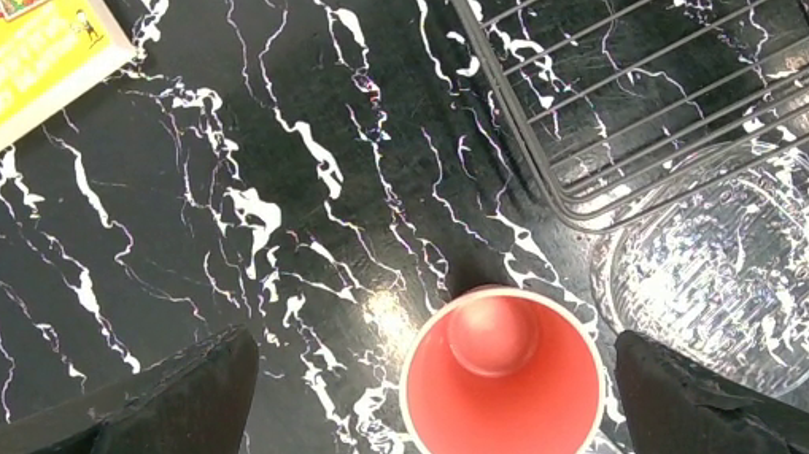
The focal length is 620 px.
The remaining forward travel before the fingers are even with the salmon-pink cup is 115 mm.
The dish rack located at (639, 43) is located 293 mm from the end effector's fingertips.
In the photo, the orange-green book is found to the left of the gripper.
Measured from the camera, the orange-green book is 363 mm away.
Aligning the TCP with the salmon-pink cup requires a shift to the right.
